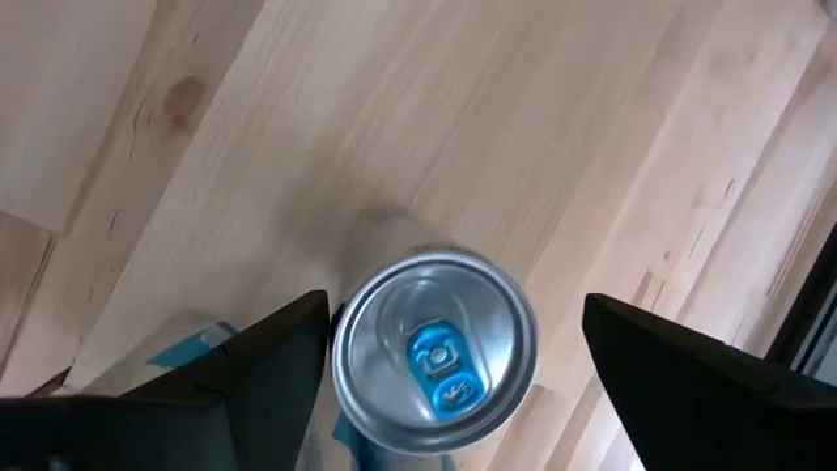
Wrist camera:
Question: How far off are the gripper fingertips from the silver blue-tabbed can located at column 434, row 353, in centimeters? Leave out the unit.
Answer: 1.5

